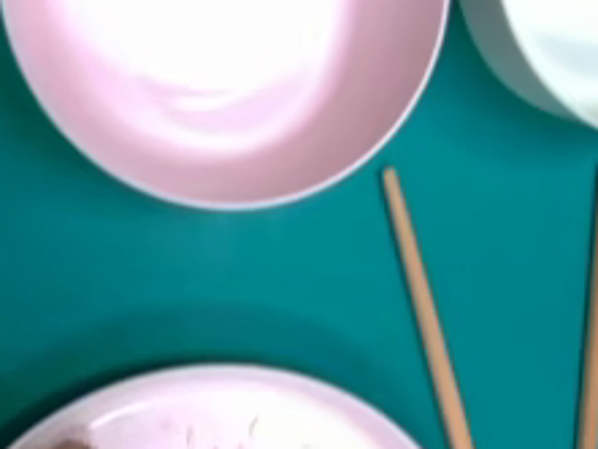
How far does the spot at pixel (x=109, y=298) lie from the point of view of this shot? Use centimetres.
=> Approximately 27.5 cm
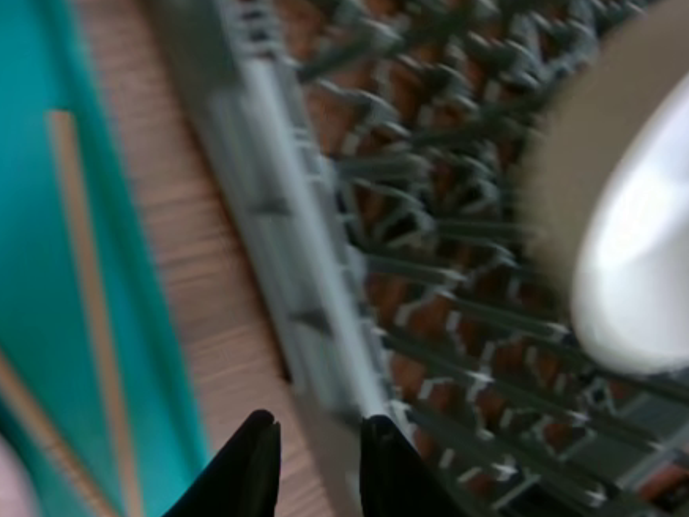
How far does the spot at pixel (x=527, y=16) lie from the point of view of this shot? Use centimetres.
=> Approximately 32.2 cm
